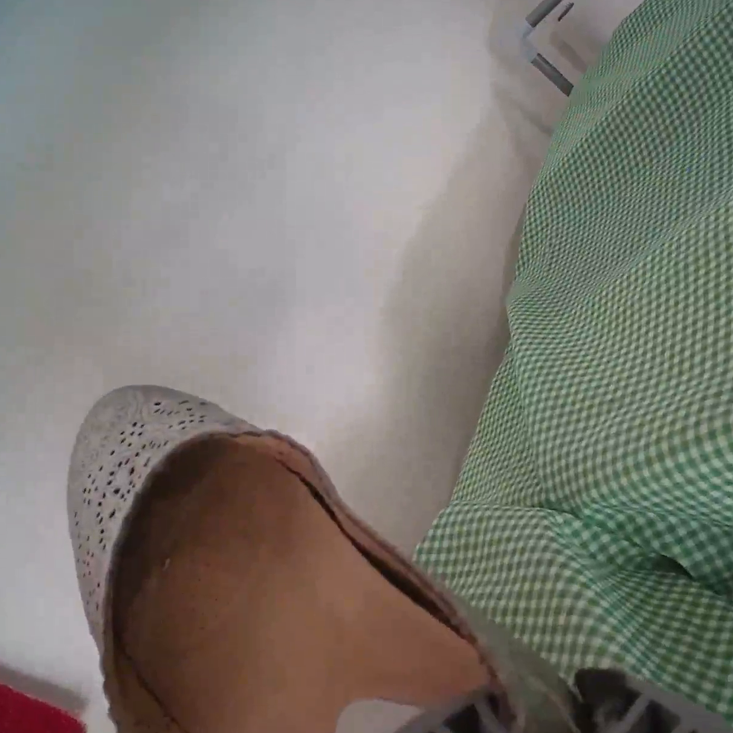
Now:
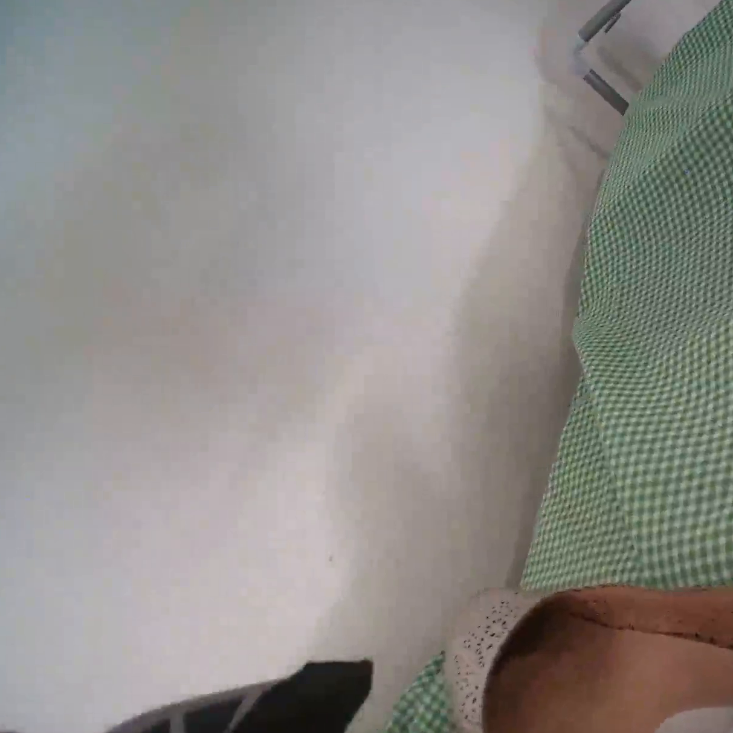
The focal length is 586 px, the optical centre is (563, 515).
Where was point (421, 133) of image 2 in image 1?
[372, 108]
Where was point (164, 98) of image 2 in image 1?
[132, 72]
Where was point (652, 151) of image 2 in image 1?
[585, 127]
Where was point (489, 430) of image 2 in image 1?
[428, 385]
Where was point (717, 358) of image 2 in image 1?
[618, 300]
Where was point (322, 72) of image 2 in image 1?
[280, 51]
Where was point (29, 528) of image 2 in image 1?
out of view
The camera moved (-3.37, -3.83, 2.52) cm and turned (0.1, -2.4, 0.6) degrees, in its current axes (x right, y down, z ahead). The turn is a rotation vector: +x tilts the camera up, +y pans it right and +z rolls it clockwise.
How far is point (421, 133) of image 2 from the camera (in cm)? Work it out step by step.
Match in image 1: (372, 108)
Lens distortion: too large to triangulate
Depth ≈ 44.8 cm
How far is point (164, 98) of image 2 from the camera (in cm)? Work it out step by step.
Match in image 1: (132, 72)
Lens distortion: too large to triangulate
Depth ≈ 32.4 cm
